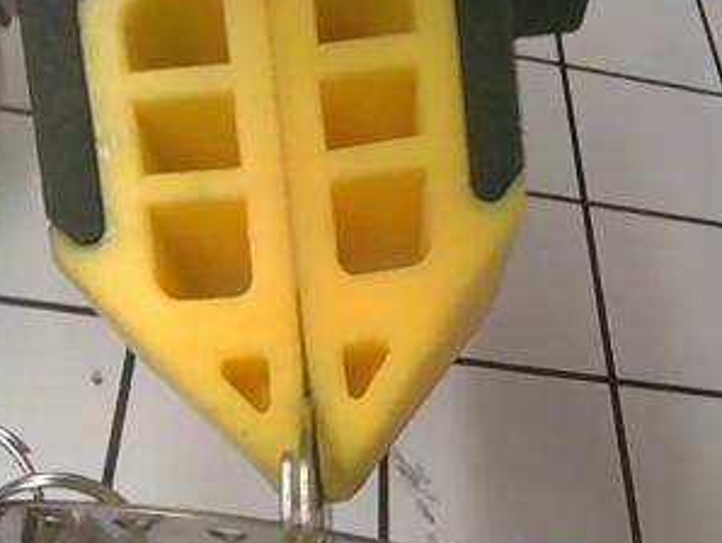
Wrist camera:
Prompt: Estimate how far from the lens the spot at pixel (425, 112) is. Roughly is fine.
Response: Roughly 10 centimeters

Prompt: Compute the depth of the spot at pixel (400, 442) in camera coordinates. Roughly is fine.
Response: Roughly 37 centimeters

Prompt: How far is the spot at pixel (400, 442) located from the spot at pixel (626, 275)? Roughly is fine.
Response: Roughly 15 centimeters

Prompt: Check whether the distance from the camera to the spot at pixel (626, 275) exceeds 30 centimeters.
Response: Yep

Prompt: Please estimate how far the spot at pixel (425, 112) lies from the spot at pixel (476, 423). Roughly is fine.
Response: Roughly 29 centimeters

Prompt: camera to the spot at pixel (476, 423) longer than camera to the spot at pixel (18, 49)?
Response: Nope

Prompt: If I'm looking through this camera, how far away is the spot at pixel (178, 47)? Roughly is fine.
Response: Roughly 11 centimeters

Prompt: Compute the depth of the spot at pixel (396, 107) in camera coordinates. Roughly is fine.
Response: Roughly 10 centimeters

